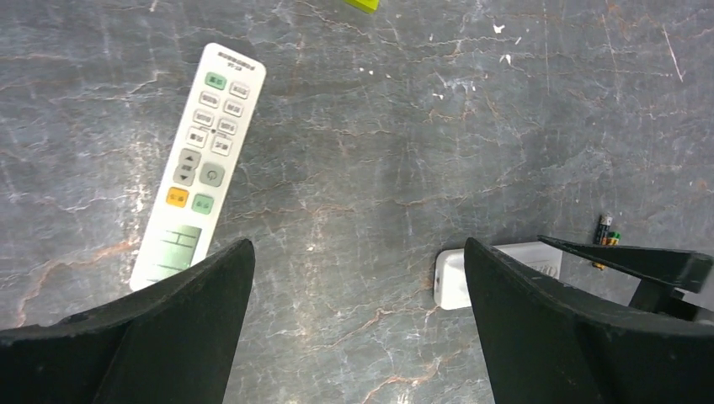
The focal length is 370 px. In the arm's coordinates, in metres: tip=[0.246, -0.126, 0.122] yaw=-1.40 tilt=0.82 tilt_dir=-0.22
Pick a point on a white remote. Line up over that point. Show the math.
White remote: pixel (229, 77)
Going straight down, the gripper lands at: (298, 209)
Error right in the image ≈ -0.042 m
Error up in the image ≈ 0.081 m
Image right, in the arm's axes = (cos(yaw), sin(yaw)) = (cos(-1.40), sin(-1.40)) = (0.170, -0.985)
Image up, in the arm's axes = (-sin(yaw), cos(yaw)) = (0.985, 0.170)
Move = error right × image right + error up × image up = -0.042 × (0.170, -0.985) + 0.081 × (0.985, 0.170) = (0.073, 0.055) m
New position = tip + move = (0.246, -0.126) + (0.073, 0.055) = (0.319, -0.071) m
Distance to move = √(0.073² + 0.055²) = 0.091 m
Lined up already (within 0.02 m)? 0.091 ≥ 0.02, so no
